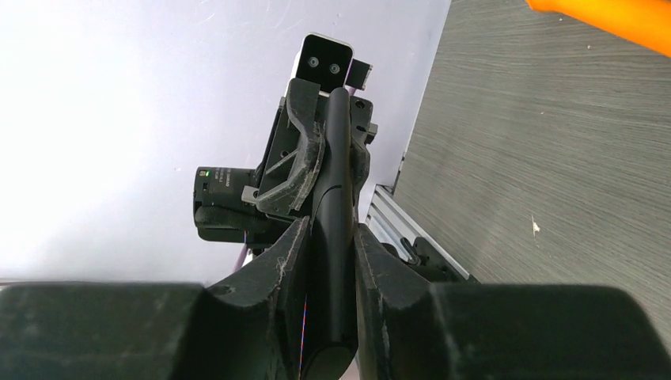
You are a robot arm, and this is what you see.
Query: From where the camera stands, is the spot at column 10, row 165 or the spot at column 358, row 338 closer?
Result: The spot at column 358, row 338
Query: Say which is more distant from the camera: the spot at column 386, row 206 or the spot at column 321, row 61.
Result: The spot at column 386, row 206
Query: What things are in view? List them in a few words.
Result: Gripper fingers, long black object, black mechanical equipment, part of an orange object, grey wood-grain surface, pale surface
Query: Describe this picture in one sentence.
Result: Seen from a wrist or hand-held camera, dark gripper fingers close around a long, smooth black object, with black mechanical equipment behind it, a pale surface on the left and a grey wood-grain surface on the right.
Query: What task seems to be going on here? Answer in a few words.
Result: Gripping a long black object
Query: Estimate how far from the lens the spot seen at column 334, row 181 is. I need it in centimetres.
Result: Around 14.1 cm
